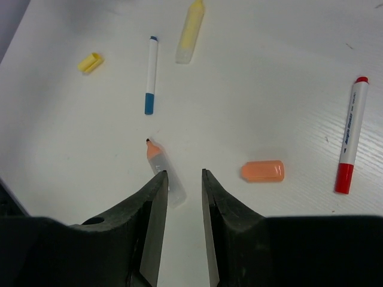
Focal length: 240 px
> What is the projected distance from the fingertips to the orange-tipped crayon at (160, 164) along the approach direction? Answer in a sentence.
Depth-wise, along the approach, the orange-tipped crayon at (160, 164) lies in front of the fingers by 10.4 cm.
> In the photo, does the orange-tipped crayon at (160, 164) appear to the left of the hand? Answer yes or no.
Yes
